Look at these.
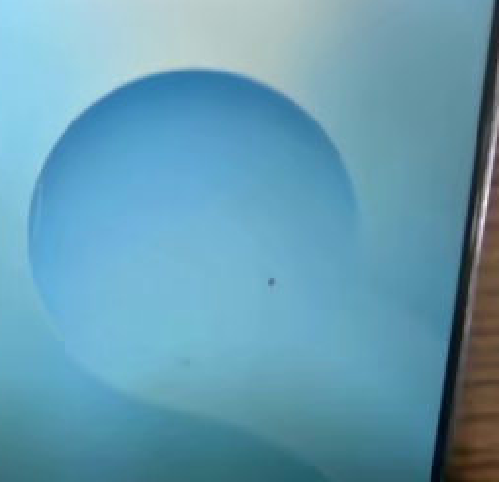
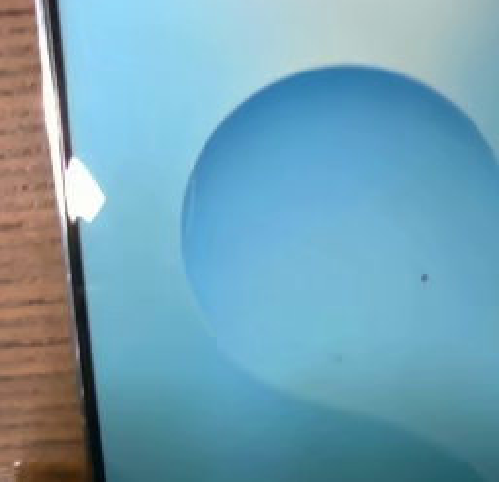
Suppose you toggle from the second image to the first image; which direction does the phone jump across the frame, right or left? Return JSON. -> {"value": "left"}
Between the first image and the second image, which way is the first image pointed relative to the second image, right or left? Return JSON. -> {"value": "right"}
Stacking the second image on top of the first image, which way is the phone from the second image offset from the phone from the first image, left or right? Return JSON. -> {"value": "right"}
